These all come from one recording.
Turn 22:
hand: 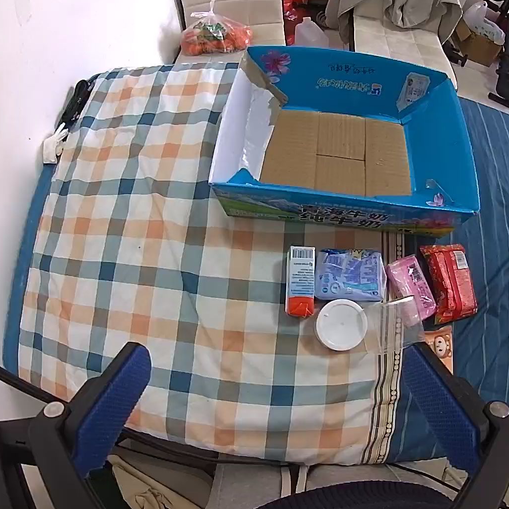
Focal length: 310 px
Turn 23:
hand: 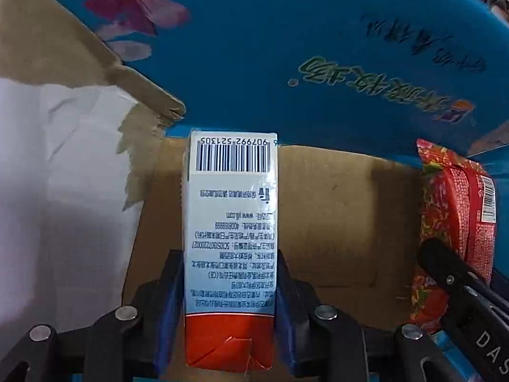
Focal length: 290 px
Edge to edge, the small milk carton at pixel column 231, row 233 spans 0.031m.
